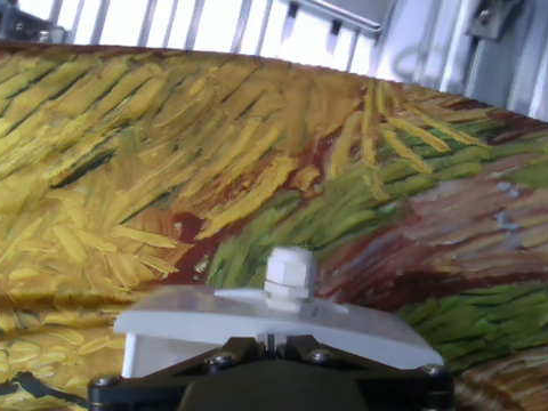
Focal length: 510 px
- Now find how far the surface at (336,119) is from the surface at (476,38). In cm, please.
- Just about 13.8 cm.
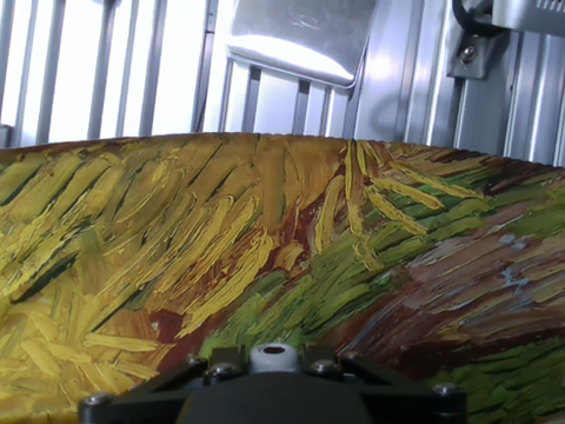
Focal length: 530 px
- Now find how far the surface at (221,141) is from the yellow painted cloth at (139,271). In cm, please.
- Just about 12.2 cm.
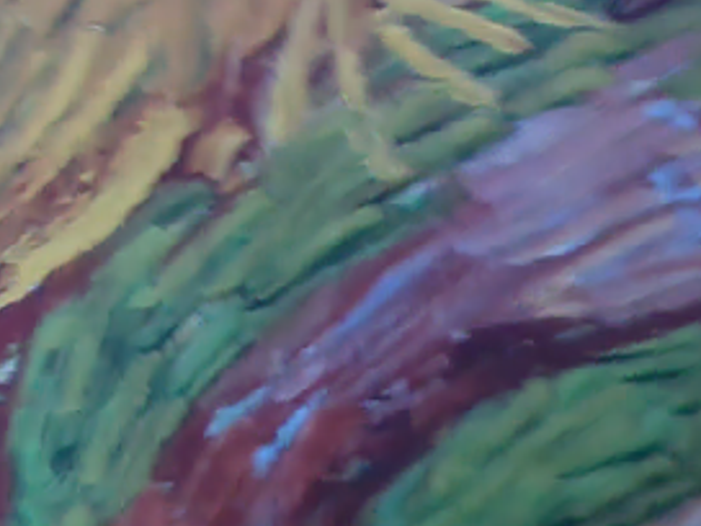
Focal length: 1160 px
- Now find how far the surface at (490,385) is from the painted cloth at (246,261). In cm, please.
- Just about 10.1 cm.
